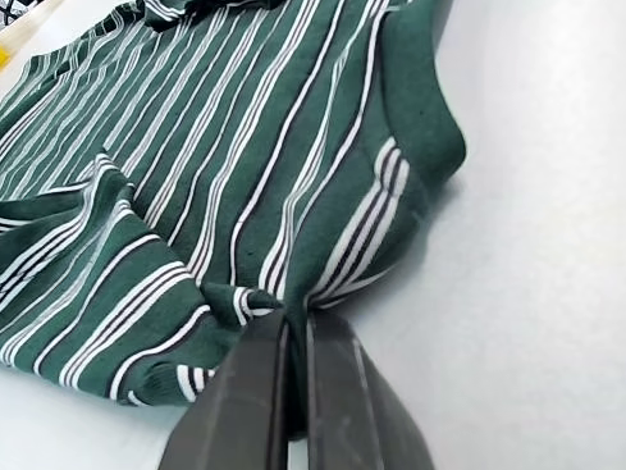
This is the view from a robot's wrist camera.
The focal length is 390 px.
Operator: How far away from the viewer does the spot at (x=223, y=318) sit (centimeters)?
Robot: 11.0 centimeters.
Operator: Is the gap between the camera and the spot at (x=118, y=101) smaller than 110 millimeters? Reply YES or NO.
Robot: NO
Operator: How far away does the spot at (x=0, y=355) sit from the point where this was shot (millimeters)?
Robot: The camera is 148 millimeters from the spot at (x=0, y=355).
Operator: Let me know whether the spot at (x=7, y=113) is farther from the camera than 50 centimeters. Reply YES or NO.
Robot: NO
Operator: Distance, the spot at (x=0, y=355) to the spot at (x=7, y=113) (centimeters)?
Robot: Looks like 31.5 centimeters.
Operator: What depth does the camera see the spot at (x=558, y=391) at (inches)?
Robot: Estimated at 3.5 inches.
